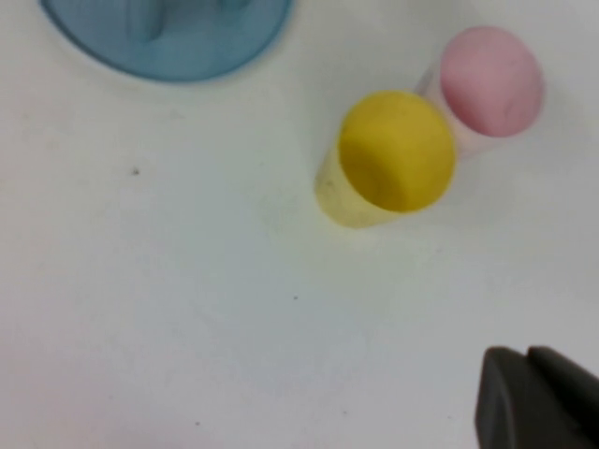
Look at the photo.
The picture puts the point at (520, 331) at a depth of 43.1 centimetres.
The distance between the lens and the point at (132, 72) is 39.6 centimetres.
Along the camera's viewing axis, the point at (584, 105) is 49.0 centimetres out.
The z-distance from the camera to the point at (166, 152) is 39.2 centimetres.
